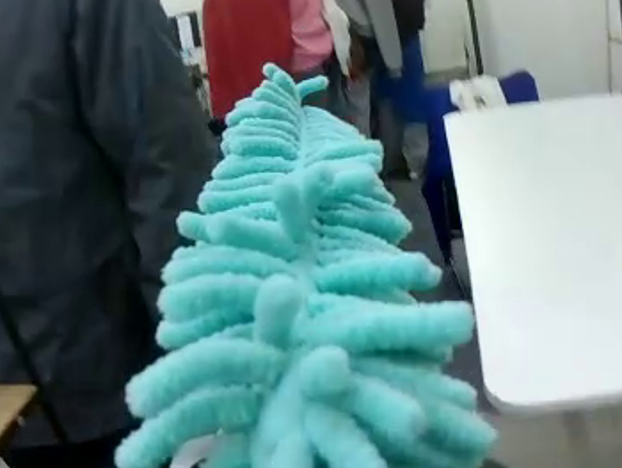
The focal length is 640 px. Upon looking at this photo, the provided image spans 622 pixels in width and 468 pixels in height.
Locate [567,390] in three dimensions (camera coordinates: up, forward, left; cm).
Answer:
(-15.4, 58.5, -25.4)

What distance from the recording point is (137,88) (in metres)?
0.588

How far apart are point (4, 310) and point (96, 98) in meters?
0.239

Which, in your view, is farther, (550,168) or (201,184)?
(550,168)

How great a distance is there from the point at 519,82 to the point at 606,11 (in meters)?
1.465

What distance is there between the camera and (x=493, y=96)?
89.12 inches

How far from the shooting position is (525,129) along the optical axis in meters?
1.359

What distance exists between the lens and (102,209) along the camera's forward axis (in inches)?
25.29

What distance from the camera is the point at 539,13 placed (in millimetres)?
3222

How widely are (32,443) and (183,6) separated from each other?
4844 millimetres

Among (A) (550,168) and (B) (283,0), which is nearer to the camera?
(A) (550,168)

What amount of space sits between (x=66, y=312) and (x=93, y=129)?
19.6 cm

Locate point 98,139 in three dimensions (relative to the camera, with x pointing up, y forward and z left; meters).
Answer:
(0.094, 0.614, 0.213)

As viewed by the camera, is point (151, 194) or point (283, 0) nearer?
point (151, 194)

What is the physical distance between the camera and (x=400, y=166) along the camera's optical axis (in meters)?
3.330

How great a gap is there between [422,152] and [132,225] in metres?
2.707

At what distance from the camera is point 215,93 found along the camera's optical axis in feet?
7.324

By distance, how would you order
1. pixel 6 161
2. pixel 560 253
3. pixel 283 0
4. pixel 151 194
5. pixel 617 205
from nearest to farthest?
pixel 6 161, pixel 151 194, pixel 560 253, pixel 617 205, pixel 283 0

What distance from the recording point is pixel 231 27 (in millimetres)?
2100

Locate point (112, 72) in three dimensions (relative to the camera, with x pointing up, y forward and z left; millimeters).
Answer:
(155, 579, 189)

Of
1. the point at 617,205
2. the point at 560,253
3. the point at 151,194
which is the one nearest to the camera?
the point at 151,194

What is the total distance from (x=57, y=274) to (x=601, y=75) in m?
3.458

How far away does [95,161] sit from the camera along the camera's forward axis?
2.055 feet
